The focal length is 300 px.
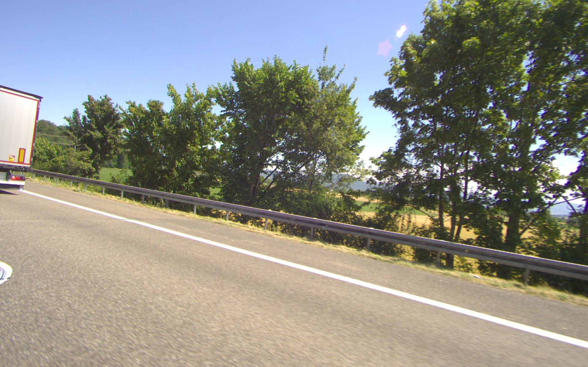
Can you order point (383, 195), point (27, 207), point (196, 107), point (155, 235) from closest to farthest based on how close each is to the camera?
point (155, 235) < point (27, 207) < point (383, 195) < point (196, 107)

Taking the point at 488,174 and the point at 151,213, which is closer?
the point at 488,174

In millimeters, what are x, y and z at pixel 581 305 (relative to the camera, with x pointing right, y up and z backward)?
(5937, -2271, -6272)

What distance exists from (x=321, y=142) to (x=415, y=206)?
5940mm

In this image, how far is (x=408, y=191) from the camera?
1183 centimetres

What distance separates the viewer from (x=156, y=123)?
19.9 meters

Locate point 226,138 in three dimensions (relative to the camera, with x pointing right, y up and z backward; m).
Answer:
(-4.86, 3.61, -21.24)

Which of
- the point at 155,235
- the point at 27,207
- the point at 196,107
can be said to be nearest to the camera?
the point at 155,235

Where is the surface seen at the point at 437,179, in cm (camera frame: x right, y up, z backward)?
(573, 47, -1221)

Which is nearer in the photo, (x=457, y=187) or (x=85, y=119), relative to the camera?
(x=457, y=187)

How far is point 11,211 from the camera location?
8850 mm

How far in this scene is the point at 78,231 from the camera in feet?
23.5

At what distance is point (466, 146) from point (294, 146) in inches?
404

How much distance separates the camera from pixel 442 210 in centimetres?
1213

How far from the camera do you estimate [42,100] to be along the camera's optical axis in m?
11.7

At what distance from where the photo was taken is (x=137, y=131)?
20926 mm

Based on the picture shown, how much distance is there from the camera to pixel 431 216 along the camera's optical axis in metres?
13.0

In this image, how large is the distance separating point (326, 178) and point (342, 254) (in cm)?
591

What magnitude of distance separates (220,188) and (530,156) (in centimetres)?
1419

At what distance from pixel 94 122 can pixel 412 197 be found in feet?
99.1

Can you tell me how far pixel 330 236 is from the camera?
43.2ft

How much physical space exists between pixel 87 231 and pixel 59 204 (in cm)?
590

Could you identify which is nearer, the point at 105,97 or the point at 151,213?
the point at 151,213
